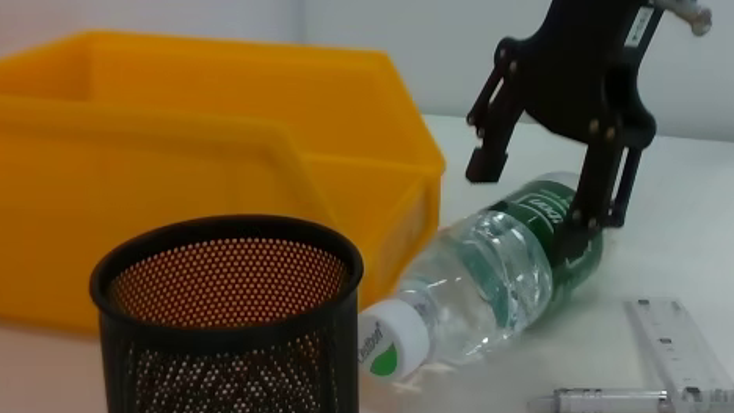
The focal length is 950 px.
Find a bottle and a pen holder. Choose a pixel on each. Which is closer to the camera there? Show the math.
Bottle: pixel (485, 283), depth ≈ 42.1 cm
Pen holder: pixel (229, 388), depth ≈ 26.2 cm
Depths: 26.2 < 42.1
Closer to the camera: pen holder
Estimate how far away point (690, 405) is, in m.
0.393
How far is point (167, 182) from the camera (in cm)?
41.2
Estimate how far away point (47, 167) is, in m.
0.427
